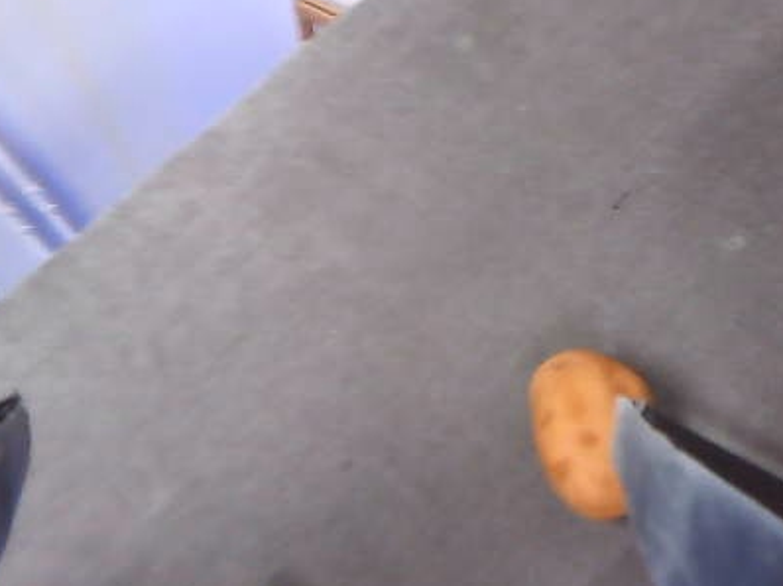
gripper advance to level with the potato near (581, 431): 10.2 inches
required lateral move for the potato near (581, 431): right
